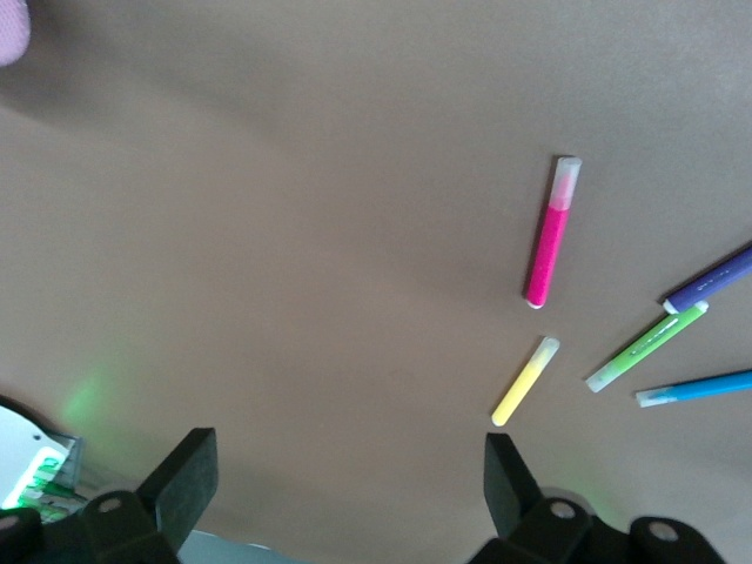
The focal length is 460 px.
How far should you strafe to line up with the blue marker at (700, 388)?
(A) right by 33 cm
(B) left by 33 cm
Answer:
A
Q: in the end effector's frame, how should the end effector translate to align with the pink marker at (550, 235)?
(A) right by 14 cm; up by 9 cm
(B) left by 14 cm; up by 9 cm
(C) right by 14 cm; down by 9 cm
(D) left by 14 cm; down by 9 cm
Answer:
A
if the hand moves 60 cm straight ahead, does it still fall short of the blue marker at (700, 388)
(A) Yes
(B) No
Answer:
B
How much does the wrist need to advance for the fingertips to be even with the pink marker at (550, 235)?
(A) 11 cm
(B) 6 cm
(C) 19 cm
Answer:
C
